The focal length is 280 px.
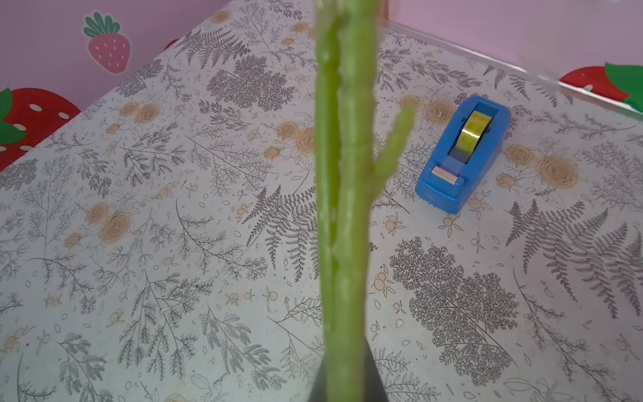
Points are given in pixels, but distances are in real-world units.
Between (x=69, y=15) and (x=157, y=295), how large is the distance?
1.540 feet

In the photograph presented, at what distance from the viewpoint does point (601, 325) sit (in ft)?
0.740

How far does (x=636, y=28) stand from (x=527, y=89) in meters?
0.111

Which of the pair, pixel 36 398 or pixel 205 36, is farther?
pixel 205 36

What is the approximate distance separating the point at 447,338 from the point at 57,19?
698mm

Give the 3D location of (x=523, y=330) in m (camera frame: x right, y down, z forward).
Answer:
(0.179, 0.107, 0.238)

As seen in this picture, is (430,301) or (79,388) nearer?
(430,301)

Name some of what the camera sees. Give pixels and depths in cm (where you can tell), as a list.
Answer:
- yellowish roll (474, 131): 27.1 cm
- stems (344, 163)

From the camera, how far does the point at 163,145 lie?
1.427ft

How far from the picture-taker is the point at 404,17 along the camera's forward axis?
1.533ft

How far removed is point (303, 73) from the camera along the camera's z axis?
448 mm

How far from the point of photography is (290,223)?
0.334m

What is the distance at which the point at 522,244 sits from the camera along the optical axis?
26.8 centimetres

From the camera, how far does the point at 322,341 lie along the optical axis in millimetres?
272

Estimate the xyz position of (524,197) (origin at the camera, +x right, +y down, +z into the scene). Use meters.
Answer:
(0.222, -0.004, 0.288)

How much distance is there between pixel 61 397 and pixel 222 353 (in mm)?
159

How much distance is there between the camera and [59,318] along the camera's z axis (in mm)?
342

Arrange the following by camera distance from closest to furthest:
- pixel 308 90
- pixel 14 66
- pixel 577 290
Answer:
pixel 577 290
pixel 308 90
pixel 14 66
